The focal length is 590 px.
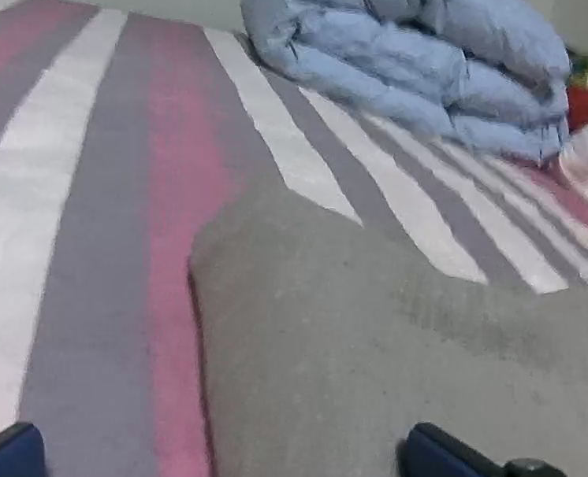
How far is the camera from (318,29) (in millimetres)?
807

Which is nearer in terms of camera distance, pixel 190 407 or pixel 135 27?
pixel 190 407

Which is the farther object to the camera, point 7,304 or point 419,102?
point 419,102

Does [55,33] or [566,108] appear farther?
[566,108]

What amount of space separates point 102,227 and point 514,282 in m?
0.31

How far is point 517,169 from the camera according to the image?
0.89 meters

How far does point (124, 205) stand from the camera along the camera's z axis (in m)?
0.32

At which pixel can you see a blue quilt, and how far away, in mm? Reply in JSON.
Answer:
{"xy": [407, 47], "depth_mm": 850}

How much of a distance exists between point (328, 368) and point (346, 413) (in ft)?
0.06

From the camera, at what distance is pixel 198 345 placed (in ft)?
0.74

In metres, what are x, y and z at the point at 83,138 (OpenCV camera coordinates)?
(-0.144, -0.072, 0.388)

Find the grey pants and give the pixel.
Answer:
[439,356]

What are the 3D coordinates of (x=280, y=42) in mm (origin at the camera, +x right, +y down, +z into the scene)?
(-14, -282, 815)

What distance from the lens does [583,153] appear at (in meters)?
0.96

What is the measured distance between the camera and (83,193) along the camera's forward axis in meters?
0.31

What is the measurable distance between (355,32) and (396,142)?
213 mm

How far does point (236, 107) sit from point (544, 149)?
2.117 feet

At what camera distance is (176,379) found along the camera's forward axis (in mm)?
205

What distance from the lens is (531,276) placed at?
0.46 meters
